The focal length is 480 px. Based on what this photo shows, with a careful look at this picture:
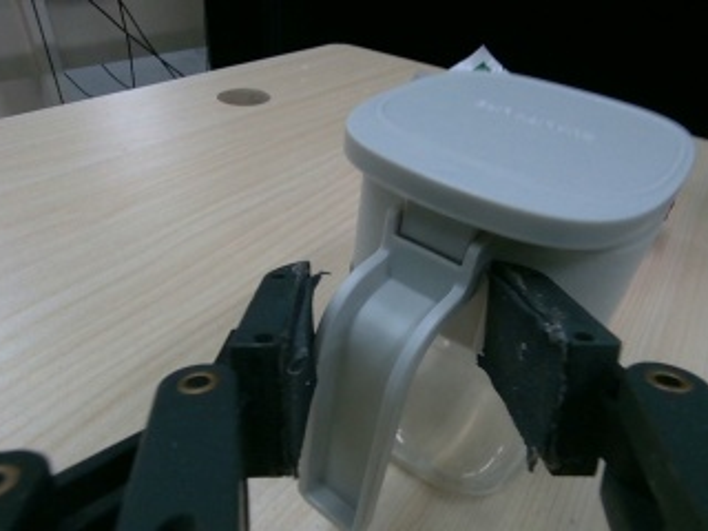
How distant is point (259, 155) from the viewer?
35.7cm

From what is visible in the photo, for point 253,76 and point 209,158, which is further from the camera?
point 253,76

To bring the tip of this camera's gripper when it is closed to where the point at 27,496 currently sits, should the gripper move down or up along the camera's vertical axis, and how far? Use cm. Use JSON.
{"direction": "down", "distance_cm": 1.8}

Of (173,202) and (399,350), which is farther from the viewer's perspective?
(173,202)

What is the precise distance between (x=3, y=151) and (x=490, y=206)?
372mm

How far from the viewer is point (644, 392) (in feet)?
0.205

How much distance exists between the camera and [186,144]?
36.3 cm

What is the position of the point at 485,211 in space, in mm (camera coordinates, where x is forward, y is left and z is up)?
(76, -21, 9)

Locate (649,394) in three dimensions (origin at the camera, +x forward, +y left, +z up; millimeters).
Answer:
(62, -39, -17)

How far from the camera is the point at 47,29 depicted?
4.700 ft

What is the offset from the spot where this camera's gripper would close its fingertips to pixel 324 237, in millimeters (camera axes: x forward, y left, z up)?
(164, 29, 23)

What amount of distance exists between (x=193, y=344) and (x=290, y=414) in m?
0.143

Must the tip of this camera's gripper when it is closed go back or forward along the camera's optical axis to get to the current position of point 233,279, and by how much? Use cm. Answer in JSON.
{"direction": "forward", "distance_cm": 12.8}

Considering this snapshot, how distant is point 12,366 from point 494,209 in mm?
199

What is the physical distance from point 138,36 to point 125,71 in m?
0.127

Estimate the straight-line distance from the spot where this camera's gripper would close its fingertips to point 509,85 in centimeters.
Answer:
6.6

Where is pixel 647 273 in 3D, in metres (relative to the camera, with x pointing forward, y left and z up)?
(0.276, -0.171, -0.005)

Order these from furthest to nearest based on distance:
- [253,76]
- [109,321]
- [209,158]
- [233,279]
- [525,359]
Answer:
[253,76]
[209,158]
[233,279]
[109,321]
[525,359]

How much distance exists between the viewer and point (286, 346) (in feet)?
0.245

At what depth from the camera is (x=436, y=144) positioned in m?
0.088

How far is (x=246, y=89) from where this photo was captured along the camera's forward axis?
0.477 m

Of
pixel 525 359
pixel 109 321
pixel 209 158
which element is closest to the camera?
pixel 525 359

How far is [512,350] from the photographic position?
85mm

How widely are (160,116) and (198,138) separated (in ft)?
0.185

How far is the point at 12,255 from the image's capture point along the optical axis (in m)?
0.243

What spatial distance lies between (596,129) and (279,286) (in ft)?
0.244

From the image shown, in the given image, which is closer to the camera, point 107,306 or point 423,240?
point 423,240
